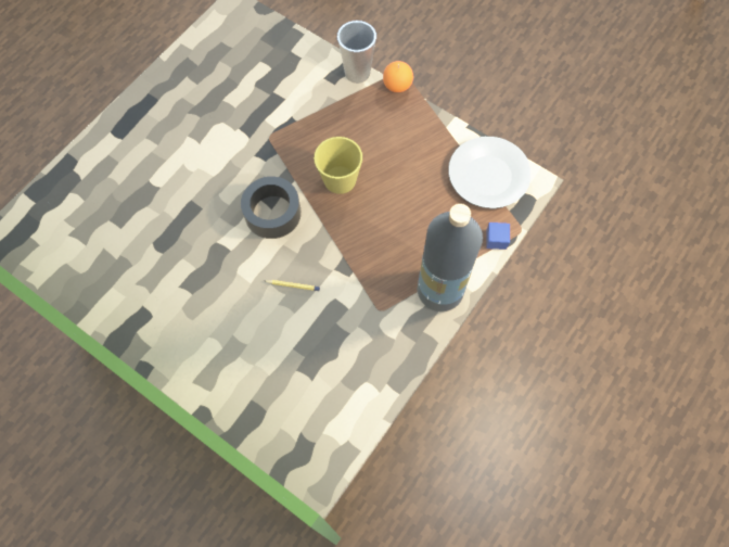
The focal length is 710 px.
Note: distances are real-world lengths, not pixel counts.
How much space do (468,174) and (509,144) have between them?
104 millimetres

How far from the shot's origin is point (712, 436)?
6.021 feet

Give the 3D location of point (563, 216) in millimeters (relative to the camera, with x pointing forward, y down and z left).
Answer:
(2080, -166, -581)

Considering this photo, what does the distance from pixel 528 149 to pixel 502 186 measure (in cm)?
81.4

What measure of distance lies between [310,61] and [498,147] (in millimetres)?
449

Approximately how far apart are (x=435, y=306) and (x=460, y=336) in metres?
0.67

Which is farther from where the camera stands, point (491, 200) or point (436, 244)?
point (491, 200)

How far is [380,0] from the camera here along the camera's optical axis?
2.39 metres

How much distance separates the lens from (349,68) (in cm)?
147.2

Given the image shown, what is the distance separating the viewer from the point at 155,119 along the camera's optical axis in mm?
1485

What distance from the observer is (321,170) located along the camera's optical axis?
133.7cm

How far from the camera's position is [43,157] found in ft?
7.11

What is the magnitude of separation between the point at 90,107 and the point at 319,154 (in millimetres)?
1199

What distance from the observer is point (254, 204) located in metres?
1.39

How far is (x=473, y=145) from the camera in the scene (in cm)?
143.6

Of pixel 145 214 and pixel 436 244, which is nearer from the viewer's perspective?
pixel 436 244

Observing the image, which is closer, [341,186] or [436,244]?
[436,244]

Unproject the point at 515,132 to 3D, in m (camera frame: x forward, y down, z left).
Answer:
(2.191, -0.432, -0.466)

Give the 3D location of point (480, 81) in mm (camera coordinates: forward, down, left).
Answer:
(2264, -609, -367)

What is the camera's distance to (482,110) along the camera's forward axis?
222.3 cm

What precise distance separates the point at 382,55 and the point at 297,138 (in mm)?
964
